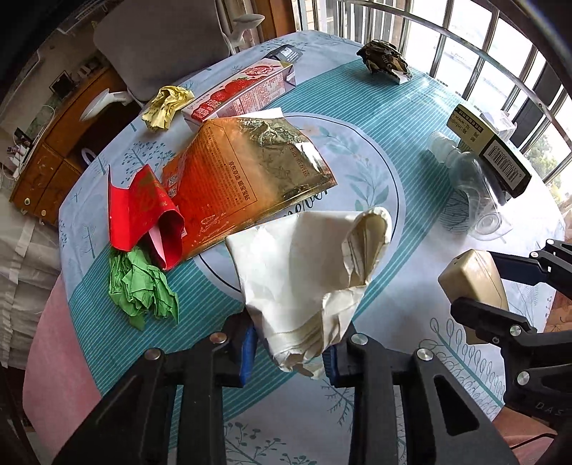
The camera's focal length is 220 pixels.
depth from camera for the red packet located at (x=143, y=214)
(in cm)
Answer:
Roughly 15.3 cm from the viewpoint.
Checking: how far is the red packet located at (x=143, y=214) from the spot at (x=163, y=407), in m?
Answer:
About 0.150 m apart.
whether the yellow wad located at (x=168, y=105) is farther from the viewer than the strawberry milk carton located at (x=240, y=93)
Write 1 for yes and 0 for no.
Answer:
1
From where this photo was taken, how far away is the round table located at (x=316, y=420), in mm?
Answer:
That's 126 mm.
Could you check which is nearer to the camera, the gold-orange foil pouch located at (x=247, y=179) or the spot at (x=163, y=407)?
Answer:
That's the spot at (x=163, y=407).
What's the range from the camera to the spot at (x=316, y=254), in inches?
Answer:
Close to 3.6 in.
